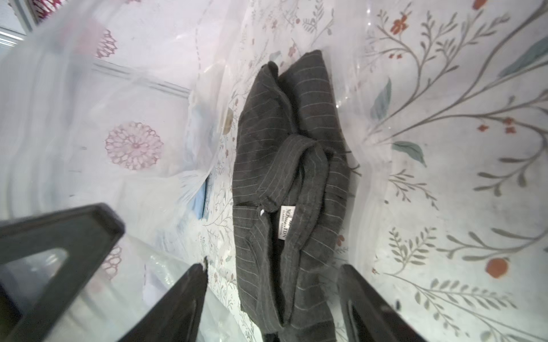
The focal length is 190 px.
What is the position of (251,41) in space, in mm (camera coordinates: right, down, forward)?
(-41, -234, 380)

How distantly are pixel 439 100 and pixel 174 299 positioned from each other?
18.9 centimetres

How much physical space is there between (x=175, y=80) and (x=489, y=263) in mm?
913

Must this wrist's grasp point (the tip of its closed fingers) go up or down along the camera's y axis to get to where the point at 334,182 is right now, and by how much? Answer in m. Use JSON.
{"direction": "up", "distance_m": 0.039}

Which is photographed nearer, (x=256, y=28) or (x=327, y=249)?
(x=327, y=249)

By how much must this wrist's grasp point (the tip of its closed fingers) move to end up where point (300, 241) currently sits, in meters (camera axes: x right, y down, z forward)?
(0.025, 0.010, 0.072)

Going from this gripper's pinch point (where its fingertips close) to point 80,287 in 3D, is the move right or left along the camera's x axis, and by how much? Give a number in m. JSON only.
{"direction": "left", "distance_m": 0.080}

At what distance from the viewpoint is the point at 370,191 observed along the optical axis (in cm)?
16.6

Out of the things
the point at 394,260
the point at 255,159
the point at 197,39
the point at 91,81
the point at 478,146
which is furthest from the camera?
the point at 91,81

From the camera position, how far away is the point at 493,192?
4.35 inches

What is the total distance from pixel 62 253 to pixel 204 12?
1.993 feet

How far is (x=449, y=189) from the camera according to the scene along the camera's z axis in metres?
0.13

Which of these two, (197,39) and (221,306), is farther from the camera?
(197,39)

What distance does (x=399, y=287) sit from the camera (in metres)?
0.14

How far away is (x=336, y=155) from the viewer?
176 millimetres

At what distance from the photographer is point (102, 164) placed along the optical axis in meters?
0.64

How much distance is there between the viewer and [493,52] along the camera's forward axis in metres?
0.12

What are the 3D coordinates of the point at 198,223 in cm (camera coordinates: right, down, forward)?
(-20.6, 14.7, 54.0)

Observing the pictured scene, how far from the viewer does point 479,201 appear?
0.12m

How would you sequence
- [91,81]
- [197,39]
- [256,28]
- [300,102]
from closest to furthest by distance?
[300,102]
[256,28]
[197,39]
[91,81]

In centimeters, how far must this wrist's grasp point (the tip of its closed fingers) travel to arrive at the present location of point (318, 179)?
9.4

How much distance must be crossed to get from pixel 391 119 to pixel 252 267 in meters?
0.20

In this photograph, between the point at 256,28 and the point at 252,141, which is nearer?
the point at 252,141

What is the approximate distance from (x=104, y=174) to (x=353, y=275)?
821 millimetres

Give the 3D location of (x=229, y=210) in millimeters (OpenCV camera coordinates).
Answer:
(-85, 81, 387)

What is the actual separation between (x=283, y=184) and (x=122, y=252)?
0.72 metres

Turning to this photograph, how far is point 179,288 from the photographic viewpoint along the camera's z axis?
0.250ft
